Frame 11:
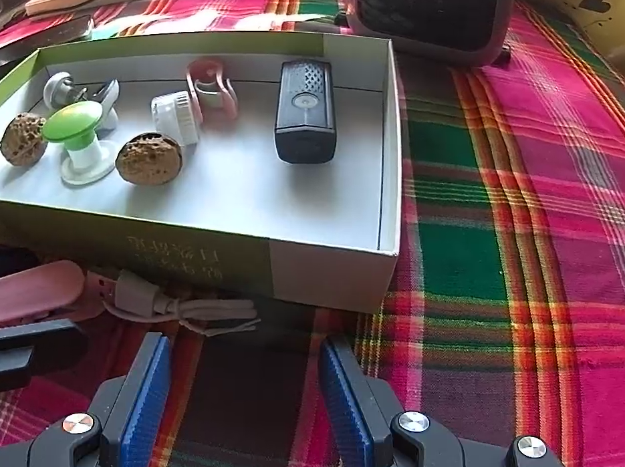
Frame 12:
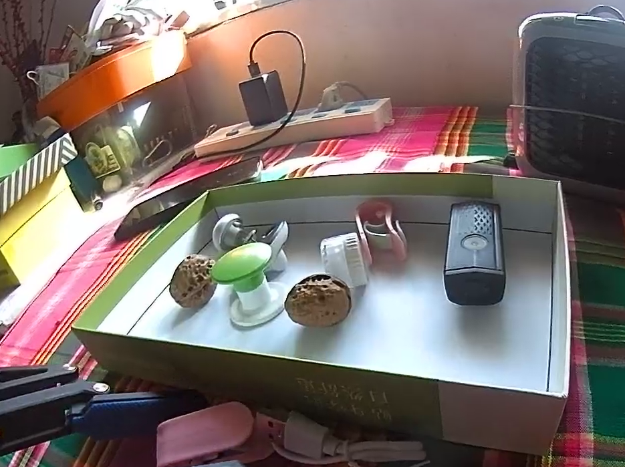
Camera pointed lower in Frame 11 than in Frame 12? yes
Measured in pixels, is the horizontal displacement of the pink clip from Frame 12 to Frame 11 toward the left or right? left
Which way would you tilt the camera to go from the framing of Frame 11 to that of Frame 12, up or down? up
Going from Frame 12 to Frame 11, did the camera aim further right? yes
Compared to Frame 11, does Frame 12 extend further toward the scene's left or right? left
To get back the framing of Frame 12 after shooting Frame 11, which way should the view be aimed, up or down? up
